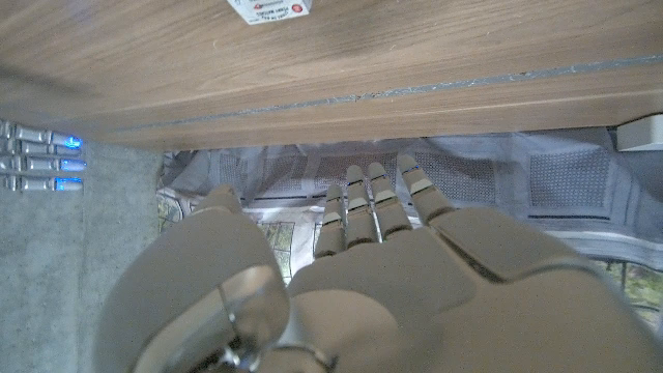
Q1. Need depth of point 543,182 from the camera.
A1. 48.4cm.

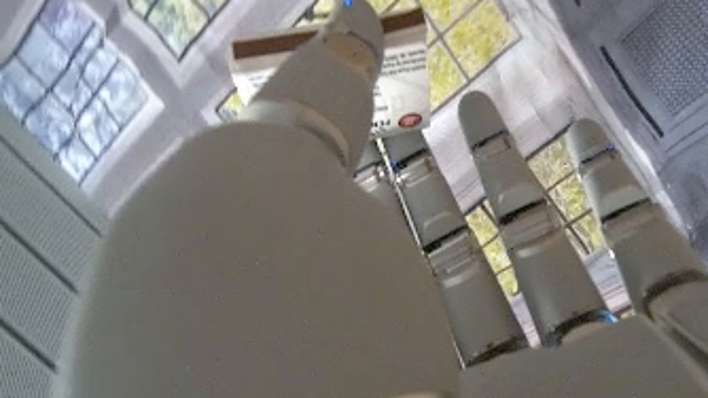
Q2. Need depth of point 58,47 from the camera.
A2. 70.2cm.

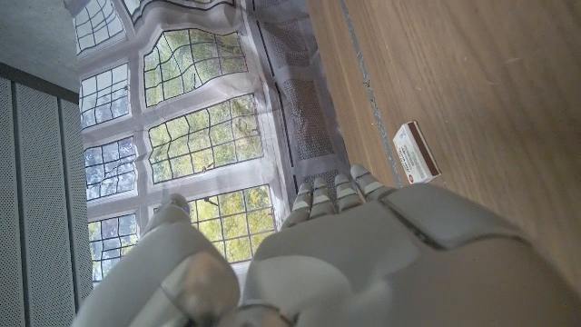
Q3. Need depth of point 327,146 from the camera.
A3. 53.7cm.

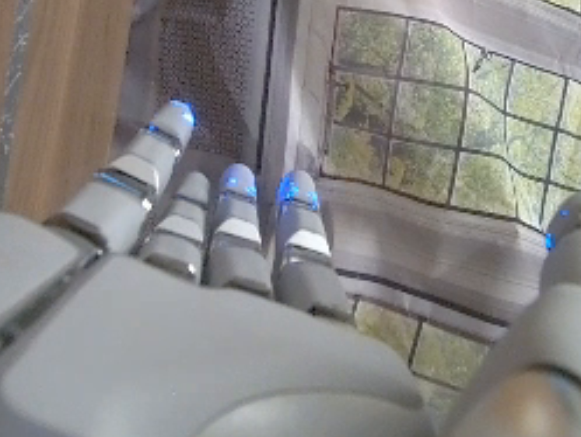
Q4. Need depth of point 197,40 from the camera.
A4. 52.5cm.

